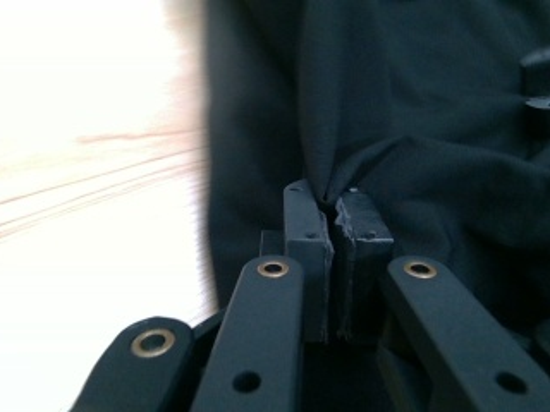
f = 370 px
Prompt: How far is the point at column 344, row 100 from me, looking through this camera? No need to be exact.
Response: 0.16 meters

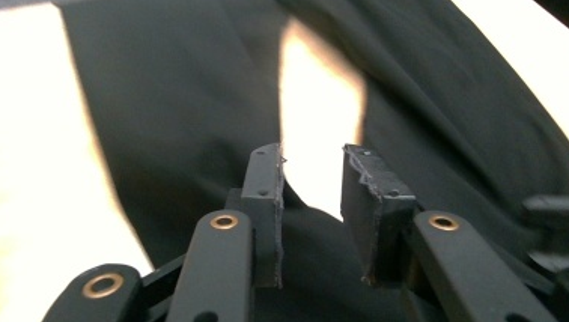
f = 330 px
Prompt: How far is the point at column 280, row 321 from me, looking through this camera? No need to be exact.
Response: 0.17 meters

